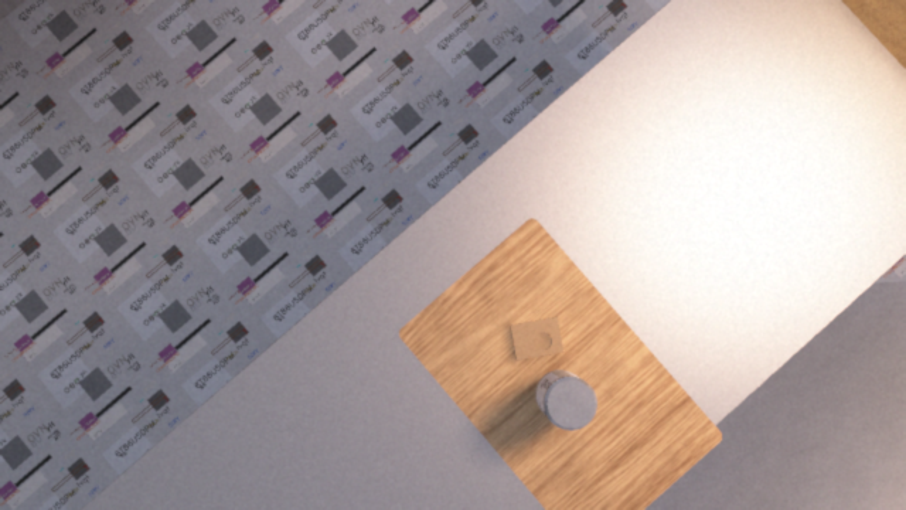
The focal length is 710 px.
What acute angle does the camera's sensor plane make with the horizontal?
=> 4 degrees.
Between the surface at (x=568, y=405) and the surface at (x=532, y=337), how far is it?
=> 139 millimetres.
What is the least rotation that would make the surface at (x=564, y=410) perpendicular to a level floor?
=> 90 degrees.
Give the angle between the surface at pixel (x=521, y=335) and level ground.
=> 1 degree.
